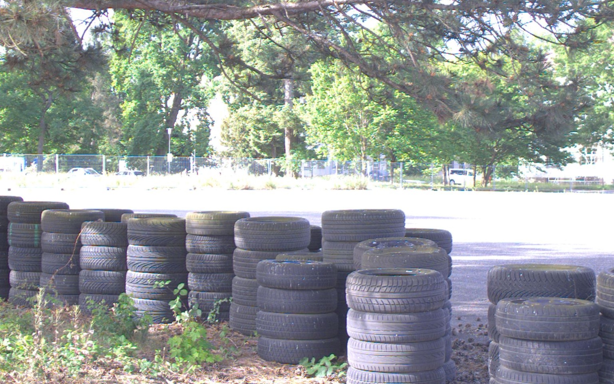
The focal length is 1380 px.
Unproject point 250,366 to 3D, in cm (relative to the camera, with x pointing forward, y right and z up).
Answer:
(996, -41, -125)

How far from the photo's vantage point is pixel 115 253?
12.9 meters

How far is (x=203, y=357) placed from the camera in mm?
9895

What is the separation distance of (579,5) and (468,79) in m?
1.46

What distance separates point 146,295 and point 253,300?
1223 millimetres

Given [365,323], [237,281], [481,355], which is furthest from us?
[237,281]

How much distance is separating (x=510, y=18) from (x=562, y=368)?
3.47 meters

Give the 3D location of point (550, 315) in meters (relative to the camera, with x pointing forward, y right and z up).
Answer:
(7.44, 1.31, -0.66)

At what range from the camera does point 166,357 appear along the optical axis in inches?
380

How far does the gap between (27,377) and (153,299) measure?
4249mm

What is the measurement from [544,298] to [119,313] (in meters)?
5.56

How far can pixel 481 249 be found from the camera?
24216 millimetres

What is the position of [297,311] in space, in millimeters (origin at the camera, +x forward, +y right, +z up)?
(10042, -71, -859)

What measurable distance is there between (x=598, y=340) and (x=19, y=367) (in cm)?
349

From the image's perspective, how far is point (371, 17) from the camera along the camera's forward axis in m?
10.9

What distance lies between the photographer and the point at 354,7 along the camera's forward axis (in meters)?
10.9

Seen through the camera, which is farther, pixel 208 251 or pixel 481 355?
pixel 208 251

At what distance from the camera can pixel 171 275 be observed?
1247 centimetres

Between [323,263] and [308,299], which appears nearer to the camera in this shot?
[308,299]

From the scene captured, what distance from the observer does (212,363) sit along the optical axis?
9.86 metres

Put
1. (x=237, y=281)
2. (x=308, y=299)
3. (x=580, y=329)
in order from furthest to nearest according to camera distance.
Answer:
(x=237, y=281)
(x=308, y=299)
(x=580, y=329)

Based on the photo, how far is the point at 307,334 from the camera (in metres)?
10.0

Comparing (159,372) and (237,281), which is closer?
(159,372)
